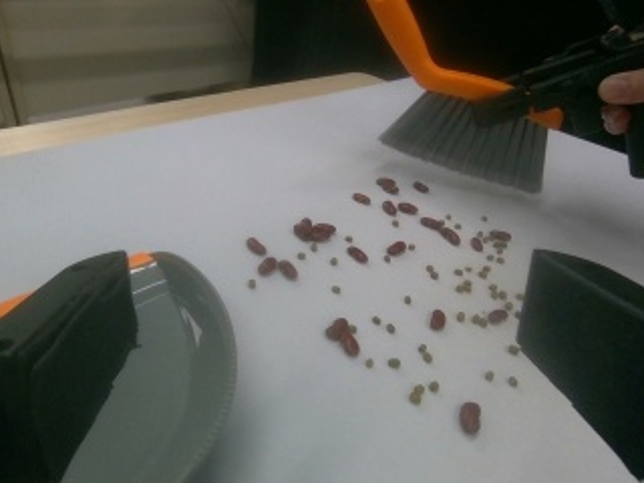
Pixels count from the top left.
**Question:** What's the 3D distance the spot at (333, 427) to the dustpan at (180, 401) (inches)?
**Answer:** 2.7in or so.

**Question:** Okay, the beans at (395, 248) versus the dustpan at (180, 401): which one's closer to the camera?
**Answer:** I'd say the dustpan.

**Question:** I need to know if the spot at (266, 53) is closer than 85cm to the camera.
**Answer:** No

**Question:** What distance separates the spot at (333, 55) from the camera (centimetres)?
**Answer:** Depth: 142.1cm.

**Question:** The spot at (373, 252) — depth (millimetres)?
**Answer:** Around 307mm.

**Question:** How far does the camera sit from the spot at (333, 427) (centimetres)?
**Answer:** It's about 19.7cm away.

